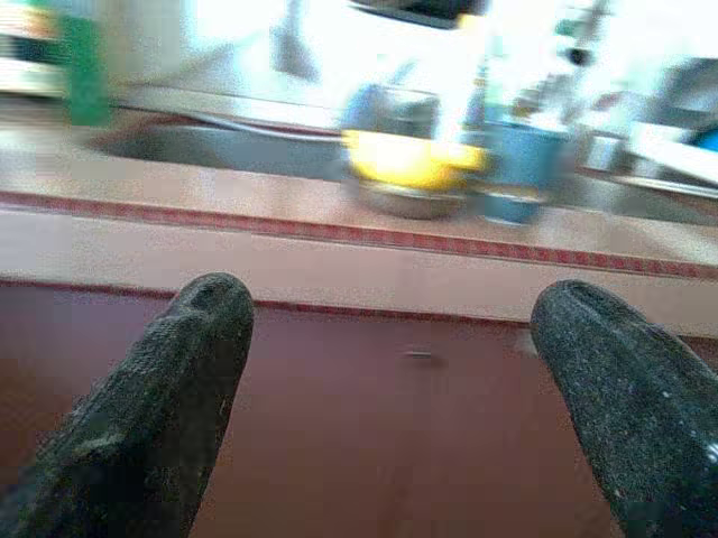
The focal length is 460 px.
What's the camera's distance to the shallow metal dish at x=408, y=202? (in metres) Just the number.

0.425

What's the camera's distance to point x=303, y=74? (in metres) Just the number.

0.846

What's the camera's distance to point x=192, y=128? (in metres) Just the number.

0.784

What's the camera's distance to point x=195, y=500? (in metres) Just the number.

0.074

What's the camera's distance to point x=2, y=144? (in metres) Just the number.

0.484

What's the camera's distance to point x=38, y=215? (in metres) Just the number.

0.356

